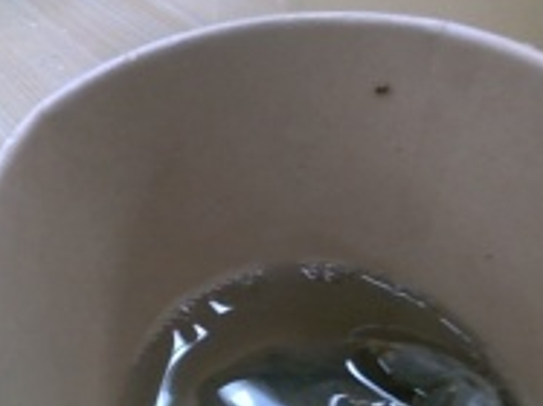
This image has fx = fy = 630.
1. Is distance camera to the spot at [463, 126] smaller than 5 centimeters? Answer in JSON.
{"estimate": false}
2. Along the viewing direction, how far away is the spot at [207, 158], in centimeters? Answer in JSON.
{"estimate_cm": 9.5}
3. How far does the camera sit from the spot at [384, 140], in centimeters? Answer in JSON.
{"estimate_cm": 9.5}
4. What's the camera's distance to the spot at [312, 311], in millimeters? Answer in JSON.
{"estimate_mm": 89}
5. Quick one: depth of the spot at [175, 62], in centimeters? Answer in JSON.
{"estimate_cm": 8.4}
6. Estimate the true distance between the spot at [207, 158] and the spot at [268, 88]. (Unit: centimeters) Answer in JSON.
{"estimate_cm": 1.4}
